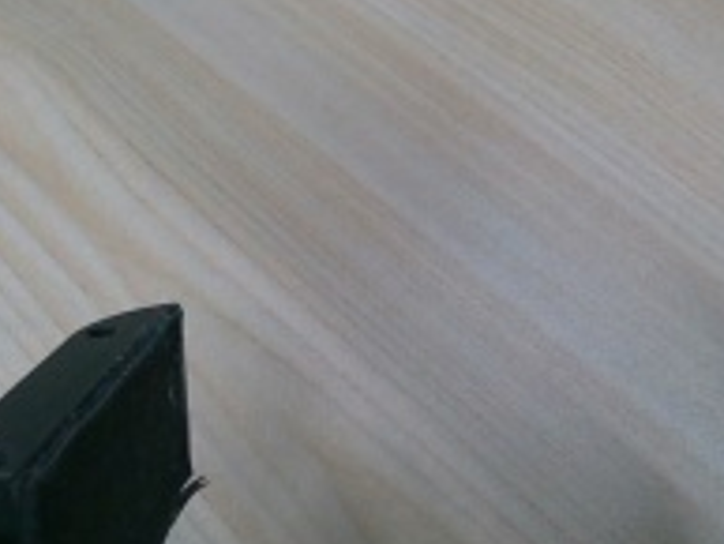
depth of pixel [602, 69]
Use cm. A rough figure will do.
Roughly 15 centimeters from the viewpoint.
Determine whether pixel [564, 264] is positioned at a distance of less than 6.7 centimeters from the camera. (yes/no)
No
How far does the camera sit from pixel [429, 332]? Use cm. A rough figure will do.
It's 13 centimeters away.
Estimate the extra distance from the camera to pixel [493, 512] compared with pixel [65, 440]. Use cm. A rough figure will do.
Roughly 5 centimeters.
